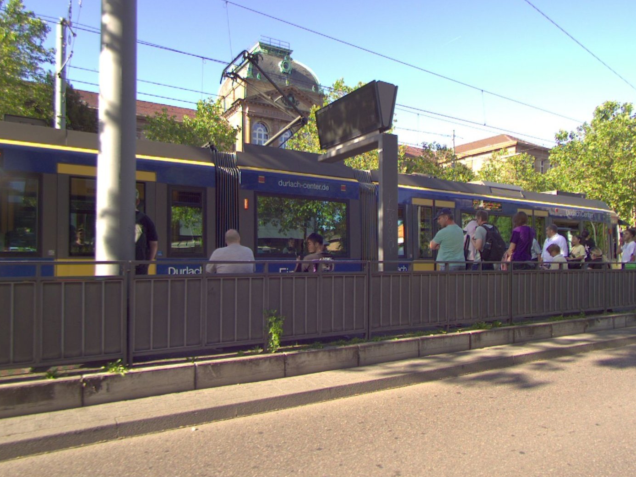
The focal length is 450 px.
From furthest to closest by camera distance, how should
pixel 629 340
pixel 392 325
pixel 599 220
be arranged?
pixel 599 220, pixel 629 340, pixel 392 325

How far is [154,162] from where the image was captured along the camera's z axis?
25.6 ft

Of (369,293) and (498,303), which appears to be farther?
(498,303)

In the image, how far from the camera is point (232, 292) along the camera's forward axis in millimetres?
4708

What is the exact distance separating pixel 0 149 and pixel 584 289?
1008 centimetres

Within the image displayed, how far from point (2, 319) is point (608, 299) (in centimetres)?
977

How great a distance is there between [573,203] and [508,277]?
388 inches

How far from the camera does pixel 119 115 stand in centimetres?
430

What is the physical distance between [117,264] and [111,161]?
93 cm

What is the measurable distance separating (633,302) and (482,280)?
16.2 ft

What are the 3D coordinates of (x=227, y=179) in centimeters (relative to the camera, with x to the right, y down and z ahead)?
(-173, -109, 860)

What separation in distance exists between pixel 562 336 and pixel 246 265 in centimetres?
541

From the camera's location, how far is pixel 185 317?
4.35m

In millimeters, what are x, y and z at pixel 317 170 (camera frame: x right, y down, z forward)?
(-16, -1442, 9973)

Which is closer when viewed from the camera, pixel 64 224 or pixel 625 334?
pixel 64 224

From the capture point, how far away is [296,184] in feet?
30.8

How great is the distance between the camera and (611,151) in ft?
107

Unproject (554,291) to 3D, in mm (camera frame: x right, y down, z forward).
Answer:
(4037, 873, 7902)

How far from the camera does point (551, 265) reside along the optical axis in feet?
25.8

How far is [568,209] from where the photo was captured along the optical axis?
49.8 feet

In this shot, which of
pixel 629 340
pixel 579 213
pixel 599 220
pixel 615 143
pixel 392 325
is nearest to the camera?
pixel 392 325

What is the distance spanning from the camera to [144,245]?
502cm

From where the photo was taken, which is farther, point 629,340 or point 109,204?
point 629,340
